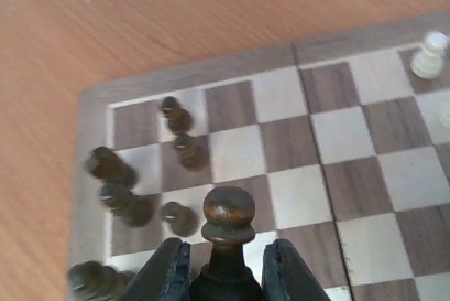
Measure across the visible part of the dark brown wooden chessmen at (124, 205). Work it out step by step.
Real span ≈ 1.3 cm
Opposite edges: (119, 216), (131, 192)
Span in the image = sqrt((131 - 119)^2 + (216 - 192)^2) = 27 px
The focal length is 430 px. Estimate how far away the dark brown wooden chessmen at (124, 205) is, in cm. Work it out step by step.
Distance = focal length * real span / span in the image = 430 * 1.3 / 27 = 20.7 cm
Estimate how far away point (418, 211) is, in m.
0.208
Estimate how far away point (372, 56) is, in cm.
25.5
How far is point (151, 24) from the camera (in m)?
0.336
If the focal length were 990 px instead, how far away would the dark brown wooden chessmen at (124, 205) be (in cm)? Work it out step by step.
Distance = focal length * real span / span in the image = 990 * 1.3 / 27 = 47.7 cm
